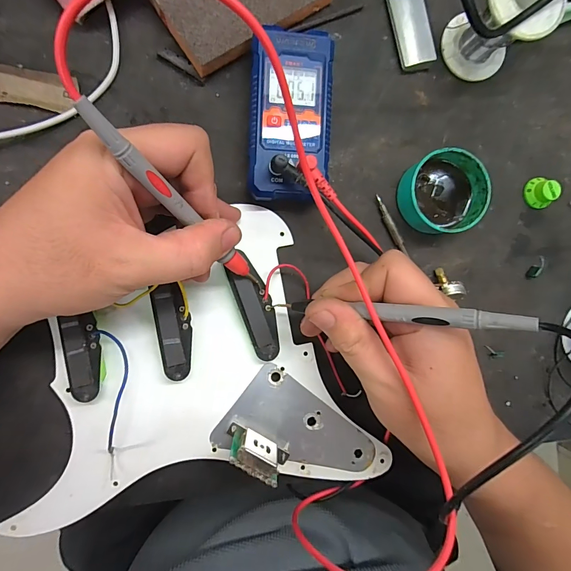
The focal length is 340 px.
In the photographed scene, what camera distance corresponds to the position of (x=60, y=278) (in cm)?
14.9

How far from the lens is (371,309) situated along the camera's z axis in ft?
0.620

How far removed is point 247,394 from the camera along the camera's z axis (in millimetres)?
250

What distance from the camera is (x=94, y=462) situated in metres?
0.235

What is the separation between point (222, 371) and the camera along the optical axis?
0.249 metres

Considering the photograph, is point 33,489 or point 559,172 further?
point 559,172

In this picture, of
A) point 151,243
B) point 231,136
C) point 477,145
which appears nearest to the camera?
point 151,243

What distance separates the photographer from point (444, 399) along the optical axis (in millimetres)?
188

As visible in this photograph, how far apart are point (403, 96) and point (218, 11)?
0.498 ft

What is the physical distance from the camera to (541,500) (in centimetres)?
23.8

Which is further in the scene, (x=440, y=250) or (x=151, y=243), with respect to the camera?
(x=440, y=250)

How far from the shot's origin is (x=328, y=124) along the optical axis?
23.0 centimetres

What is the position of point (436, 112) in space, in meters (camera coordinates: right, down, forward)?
(0.121, -0.139, 0.267)

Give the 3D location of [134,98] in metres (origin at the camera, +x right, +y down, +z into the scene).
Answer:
(-0.110, -0.136, 0.233)

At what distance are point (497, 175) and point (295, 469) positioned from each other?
0.281 m

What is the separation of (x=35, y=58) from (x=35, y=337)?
0.642 ft

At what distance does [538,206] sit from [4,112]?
1.350ft

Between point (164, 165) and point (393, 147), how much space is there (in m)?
0.186

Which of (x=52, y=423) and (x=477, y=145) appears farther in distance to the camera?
(x=477, y=145)

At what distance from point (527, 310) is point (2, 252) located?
0.362m

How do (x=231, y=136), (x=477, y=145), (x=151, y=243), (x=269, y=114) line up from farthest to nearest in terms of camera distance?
(x=477, y=145) → (x=231, y=136) → (x=269, y=114) → (x=151, y=243)

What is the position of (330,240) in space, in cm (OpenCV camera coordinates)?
(3.4, -3.5, 26.0)

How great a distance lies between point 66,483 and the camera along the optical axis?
0.770ft
